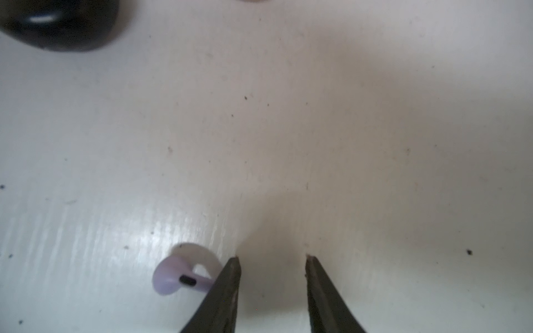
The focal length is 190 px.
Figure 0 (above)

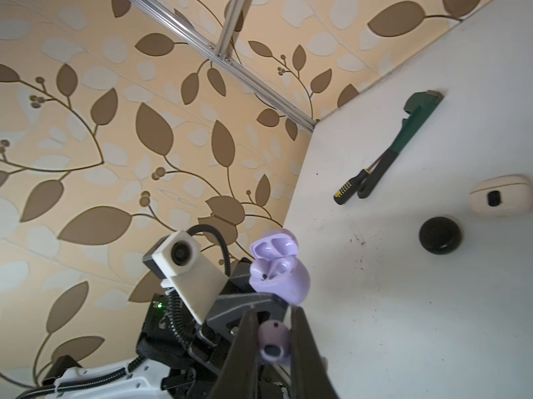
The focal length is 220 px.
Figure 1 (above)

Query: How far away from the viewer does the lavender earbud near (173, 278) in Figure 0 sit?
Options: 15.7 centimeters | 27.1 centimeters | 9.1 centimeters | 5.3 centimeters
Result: 9.1 centimeters
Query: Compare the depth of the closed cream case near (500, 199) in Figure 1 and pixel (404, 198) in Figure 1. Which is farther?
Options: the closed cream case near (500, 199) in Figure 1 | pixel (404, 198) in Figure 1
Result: pixel (404, 198) in Figure 1
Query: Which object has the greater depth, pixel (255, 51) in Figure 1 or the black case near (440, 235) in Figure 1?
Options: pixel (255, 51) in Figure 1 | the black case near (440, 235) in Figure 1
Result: pixel (255, 51) in Figure 1
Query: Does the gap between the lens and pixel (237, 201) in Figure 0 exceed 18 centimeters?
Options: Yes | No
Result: No
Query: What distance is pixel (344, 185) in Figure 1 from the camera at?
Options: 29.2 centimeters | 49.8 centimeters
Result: 49.8 centimeters
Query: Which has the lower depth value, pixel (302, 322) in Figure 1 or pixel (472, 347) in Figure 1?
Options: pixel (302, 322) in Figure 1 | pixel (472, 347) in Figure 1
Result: pixel (302, 322) in Figure 1
